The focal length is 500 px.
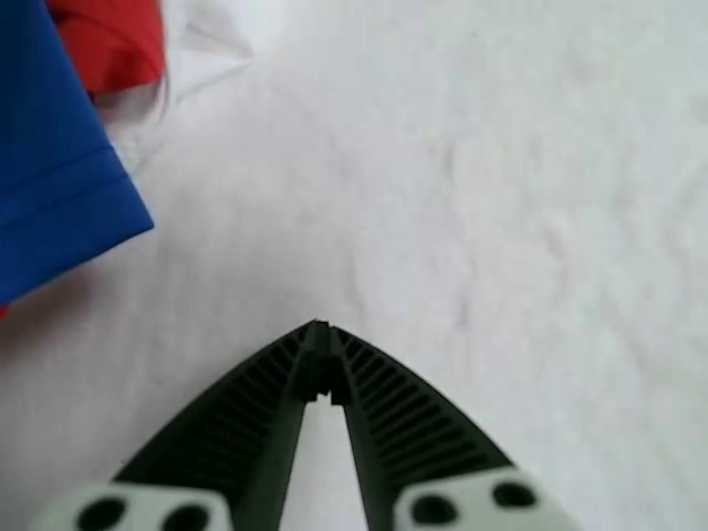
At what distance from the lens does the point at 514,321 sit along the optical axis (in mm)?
141

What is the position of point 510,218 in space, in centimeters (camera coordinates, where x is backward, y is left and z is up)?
(-14.2, -4.5, 1.3)

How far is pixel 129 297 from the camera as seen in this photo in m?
0.144

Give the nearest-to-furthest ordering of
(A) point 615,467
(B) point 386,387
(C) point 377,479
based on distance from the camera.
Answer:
1. (C) point 377,479
2. (B) point 386,387
3. (A) point 615,467

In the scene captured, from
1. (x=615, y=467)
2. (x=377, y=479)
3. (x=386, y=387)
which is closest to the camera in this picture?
(x=377, y=479)

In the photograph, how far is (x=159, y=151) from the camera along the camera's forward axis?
0.480 ft

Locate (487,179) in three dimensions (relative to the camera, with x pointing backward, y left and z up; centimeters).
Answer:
(-14.3, -3.8, 2.4)

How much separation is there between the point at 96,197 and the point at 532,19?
0.413 feet

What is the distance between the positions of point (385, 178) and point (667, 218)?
80 millimetres

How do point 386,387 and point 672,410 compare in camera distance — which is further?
point 672,410

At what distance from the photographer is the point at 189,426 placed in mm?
90

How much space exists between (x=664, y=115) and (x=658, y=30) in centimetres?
2.5

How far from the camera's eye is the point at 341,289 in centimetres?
14.3

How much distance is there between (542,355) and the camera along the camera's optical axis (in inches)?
5.50

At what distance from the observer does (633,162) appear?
14.2 cm

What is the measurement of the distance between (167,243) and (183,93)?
43 millimetres

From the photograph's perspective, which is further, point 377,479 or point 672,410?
point 672,410

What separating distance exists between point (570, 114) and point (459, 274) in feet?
0.182

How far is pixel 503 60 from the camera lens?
14.4 cm

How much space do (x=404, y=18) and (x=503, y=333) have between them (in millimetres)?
95

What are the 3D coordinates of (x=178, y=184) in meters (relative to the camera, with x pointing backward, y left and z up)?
(-0.146, 0.051, 0.024)

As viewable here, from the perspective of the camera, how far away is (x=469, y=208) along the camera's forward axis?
0.143 m
